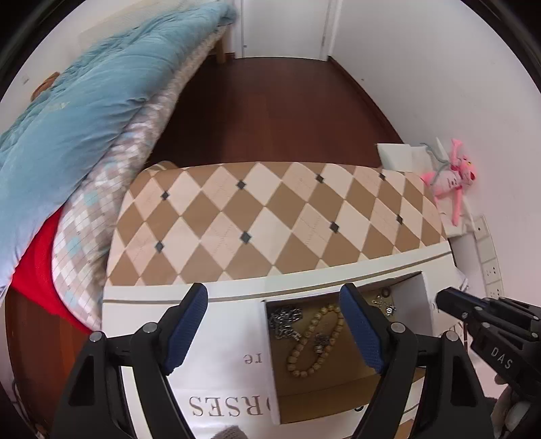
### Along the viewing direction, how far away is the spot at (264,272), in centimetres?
24.9

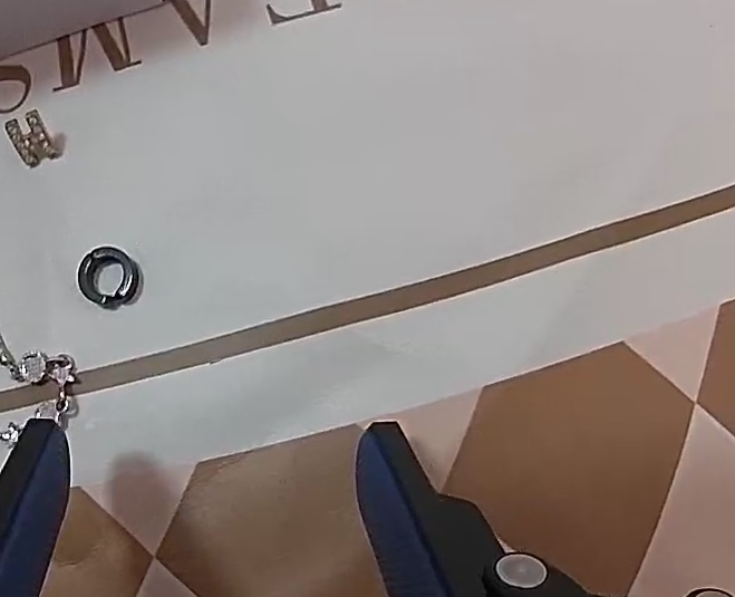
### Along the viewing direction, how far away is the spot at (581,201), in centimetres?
15.0

